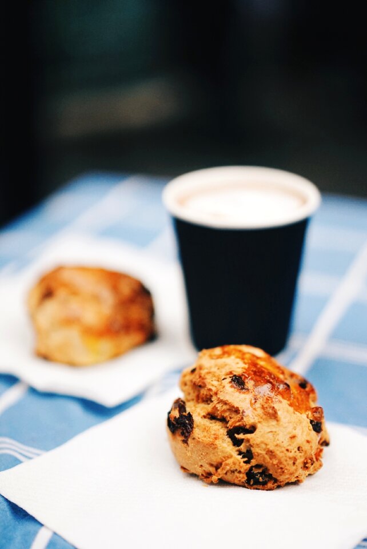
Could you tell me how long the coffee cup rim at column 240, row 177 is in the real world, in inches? Roughly 3.2in.
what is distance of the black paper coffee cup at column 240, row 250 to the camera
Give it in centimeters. I'd estimate 44.1cm.
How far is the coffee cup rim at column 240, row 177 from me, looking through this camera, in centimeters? About 49.0cm from the camera.
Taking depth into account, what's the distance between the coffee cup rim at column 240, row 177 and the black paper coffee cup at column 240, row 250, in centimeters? About 6.4cm.
